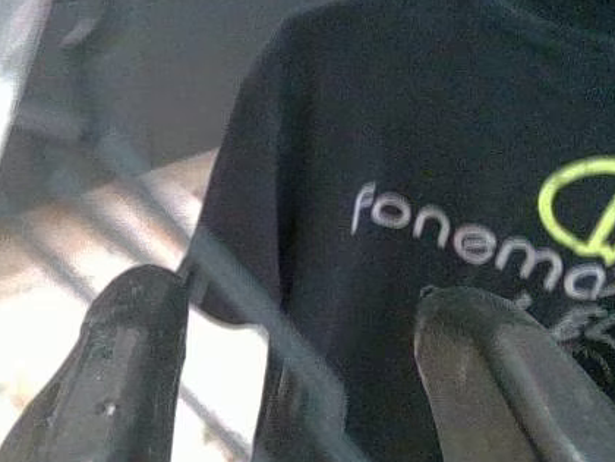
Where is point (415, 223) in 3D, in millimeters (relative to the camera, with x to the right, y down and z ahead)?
(74, -5, 424)

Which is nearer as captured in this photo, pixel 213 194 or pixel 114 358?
pixel 114 358

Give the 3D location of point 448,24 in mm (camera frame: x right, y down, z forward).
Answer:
(78, -115, 341)

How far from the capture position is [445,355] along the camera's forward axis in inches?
3.64

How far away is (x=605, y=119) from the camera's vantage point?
354 mm

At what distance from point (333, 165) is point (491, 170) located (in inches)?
3.97

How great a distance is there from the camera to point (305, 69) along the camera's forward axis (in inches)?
14.88

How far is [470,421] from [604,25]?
12.15 inches

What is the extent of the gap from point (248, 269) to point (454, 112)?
7.52 inches

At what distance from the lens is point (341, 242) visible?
443 millimetres

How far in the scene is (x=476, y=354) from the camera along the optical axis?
8.0 cm

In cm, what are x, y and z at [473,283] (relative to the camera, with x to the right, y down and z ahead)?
(11.9, 3.9, 44.2)

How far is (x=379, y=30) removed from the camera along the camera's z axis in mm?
352

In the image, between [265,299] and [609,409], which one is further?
[265,299]

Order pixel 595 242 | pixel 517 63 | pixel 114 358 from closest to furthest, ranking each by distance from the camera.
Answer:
pixel 114 358 → pixel 517 63 → pixel 595 242

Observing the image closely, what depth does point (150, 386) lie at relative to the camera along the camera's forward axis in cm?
6.6

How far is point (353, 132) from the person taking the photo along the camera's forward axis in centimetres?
39.1

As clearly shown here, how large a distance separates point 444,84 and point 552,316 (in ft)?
0.634

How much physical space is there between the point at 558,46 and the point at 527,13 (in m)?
0.025

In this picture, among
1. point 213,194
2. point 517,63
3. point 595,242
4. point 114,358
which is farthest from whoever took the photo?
point 213,194

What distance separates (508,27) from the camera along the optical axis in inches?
13.20

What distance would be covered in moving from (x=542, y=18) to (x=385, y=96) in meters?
0.093

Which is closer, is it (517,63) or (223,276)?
(517,63)
